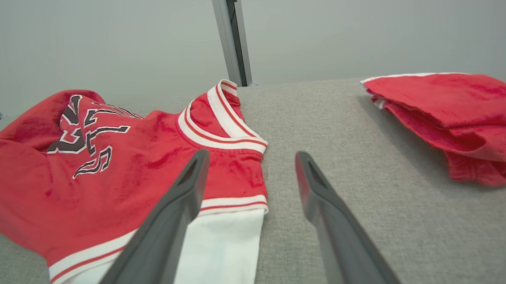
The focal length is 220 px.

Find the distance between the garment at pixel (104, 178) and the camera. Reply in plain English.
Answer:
Looks like 0.20 m.
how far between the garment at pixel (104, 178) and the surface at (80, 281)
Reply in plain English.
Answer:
Approximately 0.08 m.
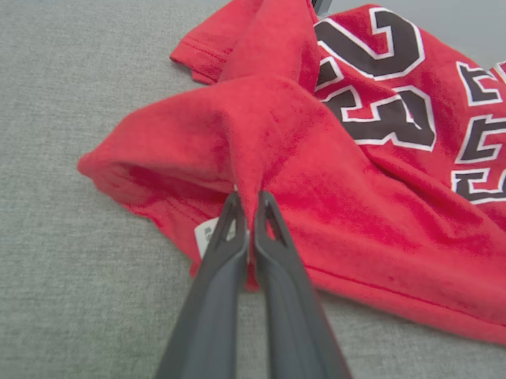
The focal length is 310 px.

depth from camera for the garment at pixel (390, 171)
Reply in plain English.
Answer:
Roughly 0.16 m.
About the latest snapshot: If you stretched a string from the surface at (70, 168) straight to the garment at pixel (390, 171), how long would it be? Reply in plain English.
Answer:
Just about 0.16 m.
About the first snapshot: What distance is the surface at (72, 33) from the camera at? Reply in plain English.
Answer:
Looks like 0.63 m.
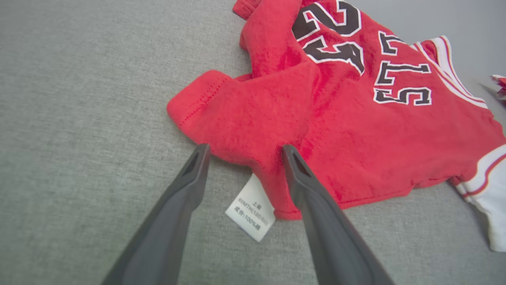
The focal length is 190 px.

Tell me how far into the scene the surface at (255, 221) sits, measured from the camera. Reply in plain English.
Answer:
0.12 m, roughly.
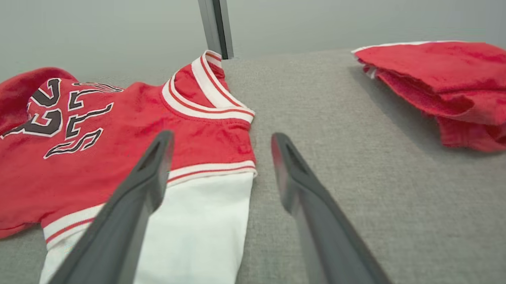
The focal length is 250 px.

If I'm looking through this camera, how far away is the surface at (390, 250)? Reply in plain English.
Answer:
The camera is 0.15 m from the surface at (390, 250).
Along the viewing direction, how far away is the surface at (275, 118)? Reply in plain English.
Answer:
About 0.25 m.
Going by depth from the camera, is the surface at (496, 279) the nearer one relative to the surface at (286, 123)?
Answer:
yes
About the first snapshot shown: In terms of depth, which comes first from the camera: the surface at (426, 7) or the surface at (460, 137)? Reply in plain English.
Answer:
That would be the surface at (460, 137).
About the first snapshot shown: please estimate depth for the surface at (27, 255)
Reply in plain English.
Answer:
Roughly 0.17 m.
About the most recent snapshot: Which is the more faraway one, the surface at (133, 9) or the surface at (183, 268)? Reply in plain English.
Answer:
The surface at (133, 9) is further away.
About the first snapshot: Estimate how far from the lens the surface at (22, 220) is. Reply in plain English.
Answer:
0.18 m, roughly.
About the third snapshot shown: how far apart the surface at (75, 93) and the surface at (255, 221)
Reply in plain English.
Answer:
0.15 m
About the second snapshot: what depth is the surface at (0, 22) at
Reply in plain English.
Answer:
About 0.20 m from the camera.
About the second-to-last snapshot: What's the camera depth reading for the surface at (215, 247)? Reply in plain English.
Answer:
It's about 0.10 m away.
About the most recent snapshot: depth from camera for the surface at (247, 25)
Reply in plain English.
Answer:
Somewhere near 0.65 m.
